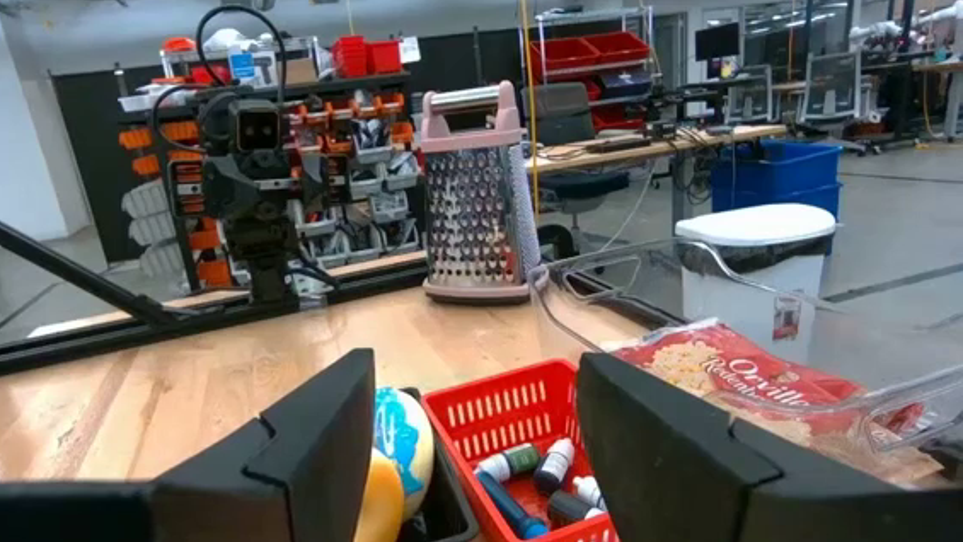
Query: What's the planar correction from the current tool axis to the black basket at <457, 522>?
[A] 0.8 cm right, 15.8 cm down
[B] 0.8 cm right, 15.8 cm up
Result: [A] 0.8 cm right, 15.8 cm down
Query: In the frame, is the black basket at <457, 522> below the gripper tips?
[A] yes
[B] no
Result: [A] yes
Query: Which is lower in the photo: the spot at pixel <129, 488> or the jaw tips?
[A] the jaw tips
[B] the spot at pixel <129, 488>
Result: [B] the spot at pixel <129, 488>
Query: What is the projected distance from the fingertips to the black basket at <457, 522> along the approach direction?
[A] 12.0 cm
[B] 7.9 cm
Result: [A] 12.0 cm
